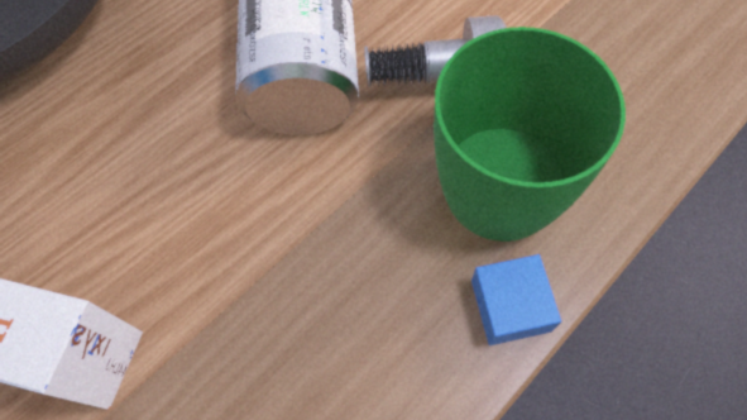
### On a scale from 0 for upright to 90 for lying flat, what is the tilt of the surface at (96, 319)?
0°

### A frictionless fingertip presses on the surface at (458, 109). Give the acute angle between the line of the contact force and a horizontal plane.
6°

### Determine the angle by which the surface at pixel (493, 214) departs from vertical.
5°

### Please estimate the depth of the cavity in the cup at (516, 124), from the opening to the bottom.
0.06 m

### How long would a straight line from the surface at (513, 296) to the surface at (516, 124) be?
0.08 m

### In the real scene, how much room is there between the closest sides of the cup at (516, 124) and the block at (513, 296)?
0.01 m

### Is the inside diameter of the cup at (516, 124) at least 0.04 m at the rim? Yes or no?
yes

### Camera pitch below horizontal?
67°

